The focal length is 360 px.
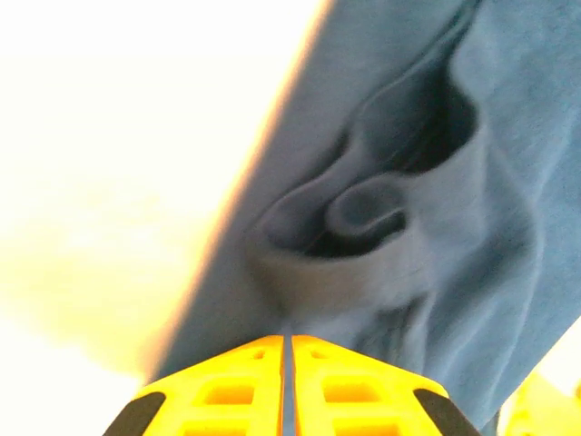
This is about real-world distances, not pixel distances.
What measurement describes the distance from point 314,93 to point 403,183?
0.030 m

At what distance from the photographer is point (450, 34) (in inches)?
3.57

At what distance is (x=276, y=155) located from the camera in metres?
0.082

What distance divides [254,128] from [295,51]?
0.019 meters

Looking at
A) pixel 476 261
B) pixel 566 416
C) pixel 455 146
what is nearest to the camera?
pixel 455 146

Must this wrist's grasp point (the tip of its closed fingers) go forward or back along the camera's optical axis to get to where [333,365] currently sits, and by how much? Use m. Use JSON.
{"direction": "back", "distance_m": 0.020}

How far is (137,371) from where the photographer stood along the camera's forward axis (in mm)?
82

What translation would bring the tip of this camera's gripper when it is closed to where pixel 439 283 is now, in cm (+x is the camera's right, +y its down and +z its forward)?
(4.8, -1.5, 1.8)

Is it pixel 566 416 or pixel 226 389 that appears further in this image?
pixel 566 416

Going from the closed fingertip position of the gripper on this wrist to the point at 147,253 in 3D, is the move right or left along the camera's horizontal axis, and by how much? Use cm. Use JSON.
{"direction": "left", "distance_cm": 3.0}

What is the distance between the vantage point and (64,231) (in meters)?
0.065

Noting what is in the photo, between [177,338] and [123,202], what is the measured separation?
0.036 m

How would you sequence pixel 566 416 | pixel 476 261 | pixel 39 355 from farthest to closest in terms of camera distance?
pixel 566 416 → pixel 476 261 → pixel 39 355

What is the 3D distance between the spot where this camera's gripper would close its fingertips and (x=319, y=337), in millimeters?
9

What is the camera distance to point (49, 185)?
0.061 m

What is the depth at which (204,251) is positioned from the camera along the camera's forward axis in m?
0.081

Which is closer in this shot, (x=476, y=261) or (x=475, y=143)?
(x=475, y=143)

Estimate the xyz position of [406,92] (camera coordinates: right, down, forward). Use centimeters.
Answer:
(3.1, -3.2, 9.0)

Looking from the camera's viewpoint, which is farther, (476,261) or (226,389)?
(476,261)

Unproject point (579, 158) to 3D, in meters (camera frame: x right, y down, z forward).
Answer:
(0.105, -0.022, 0.126)

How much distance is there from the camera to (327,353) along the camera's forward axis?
0.256 feet

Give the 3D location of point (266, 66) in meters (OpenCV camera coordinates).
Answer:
(-0.004, -0.032, 0.076)

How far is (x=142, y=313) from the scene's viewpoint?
0.078 metres

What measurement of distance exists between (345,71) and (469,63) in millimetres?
37

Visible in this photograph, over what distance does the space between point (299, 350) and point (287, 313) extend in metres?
0.014

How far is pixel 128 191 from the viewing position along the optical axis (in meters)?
0.069
